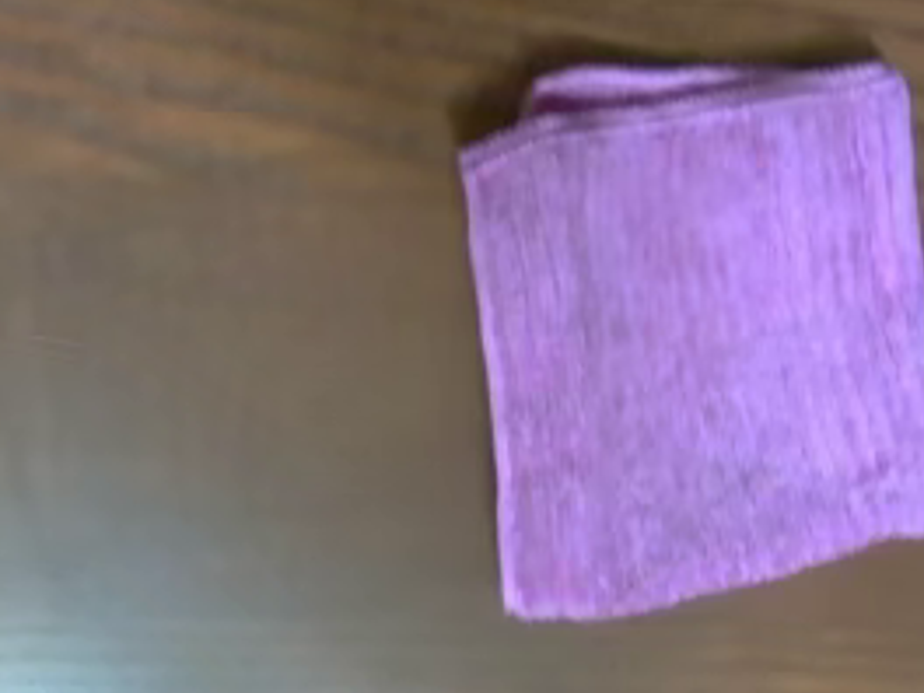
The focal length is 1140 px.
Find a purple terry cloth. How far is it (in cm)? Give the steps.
Location: (691, 190)
Opposite edges: (679, 68), (730, 587)
Size in the image = √((730 − 679)² + (587 − 68)²) = 521 px
Physical size ≈ 16.1 cm
Depth = focal length × physical size ÷ size in the image = 1140 × 16.1 ÷ 521 = 35.2 cm
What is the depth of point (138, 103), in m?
0.323
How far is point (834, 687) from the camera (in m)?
0.405
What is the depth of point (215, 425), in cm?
34.0
